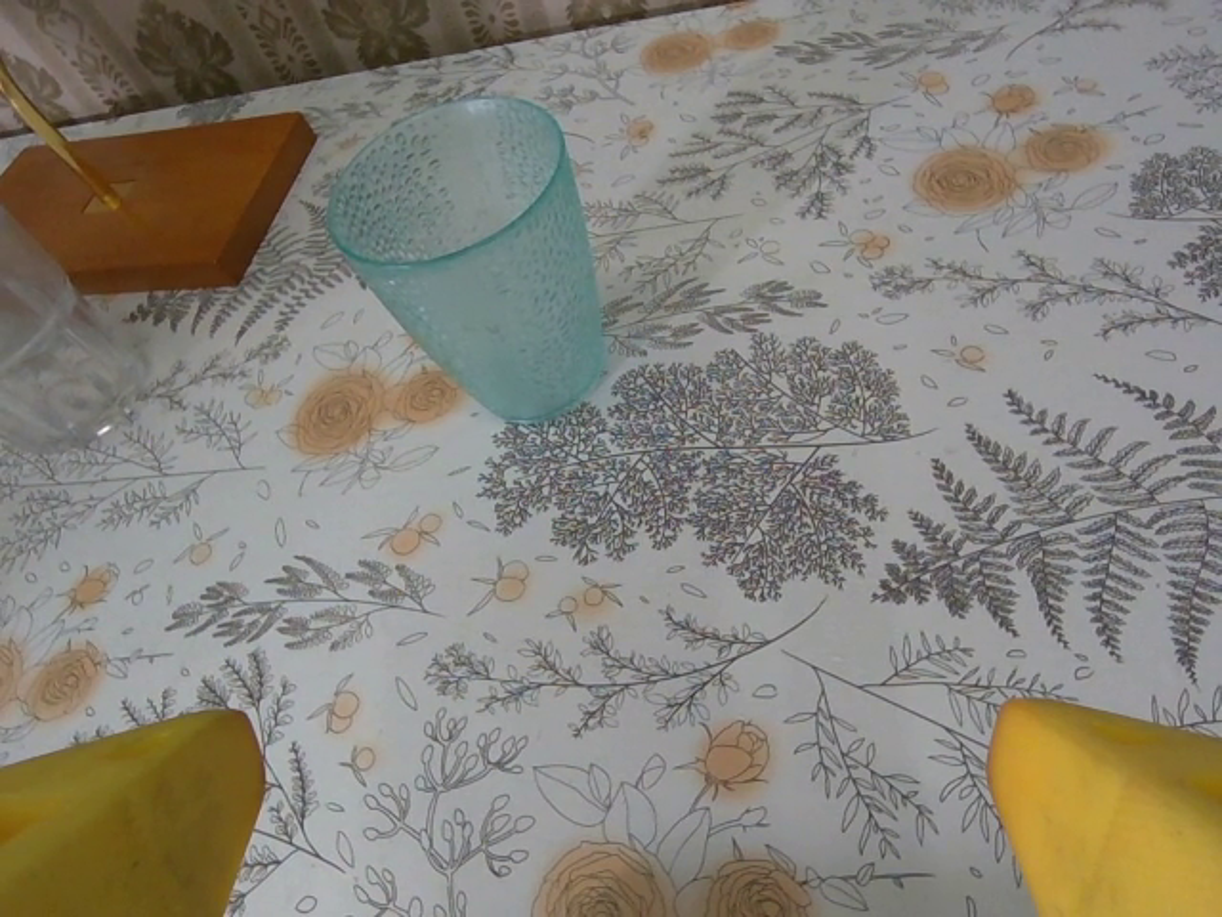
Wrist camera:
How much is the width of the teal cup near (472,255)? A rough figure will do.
~7 cm
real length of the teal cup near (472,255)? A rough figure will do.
~11 cm
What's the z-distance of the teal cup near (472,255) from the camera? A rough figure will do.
~20 cm
